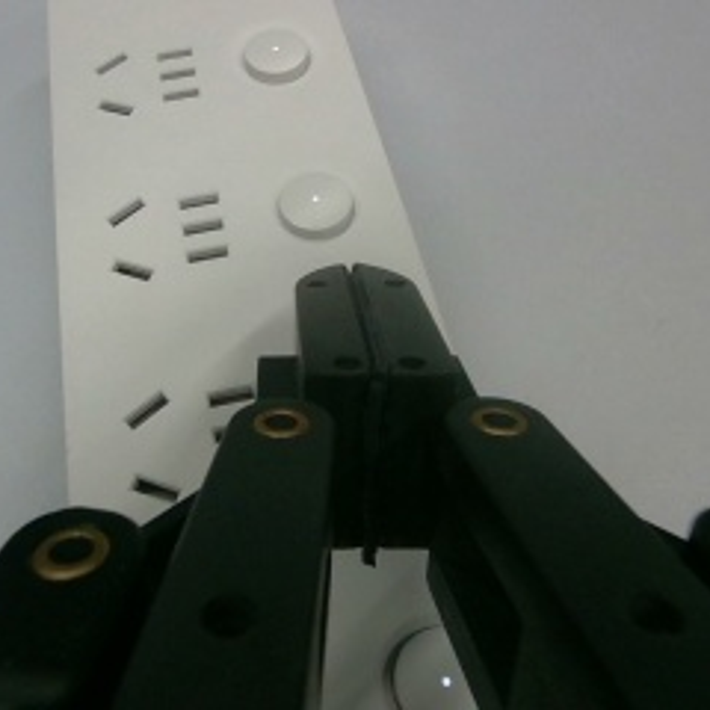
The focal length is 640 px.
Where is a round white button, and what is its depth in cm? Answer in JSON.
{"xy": [276, 51], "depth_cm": 14.5}
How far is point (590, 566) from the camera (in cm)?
5.6
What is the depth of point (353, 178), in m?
0.131
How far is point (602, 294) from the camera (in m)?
0.151
